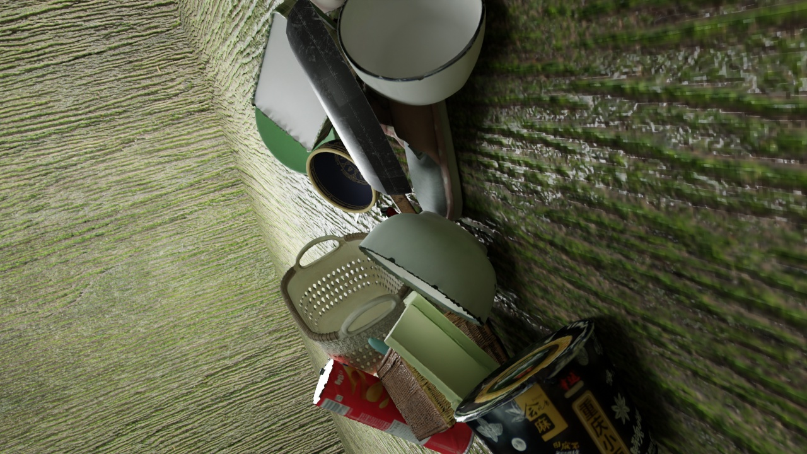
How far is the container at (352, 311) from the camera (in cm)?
92.3
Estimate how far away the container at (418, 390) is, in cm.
73.2
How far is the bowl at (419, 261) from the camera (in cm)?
60.5
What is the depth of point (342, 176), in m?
0.79
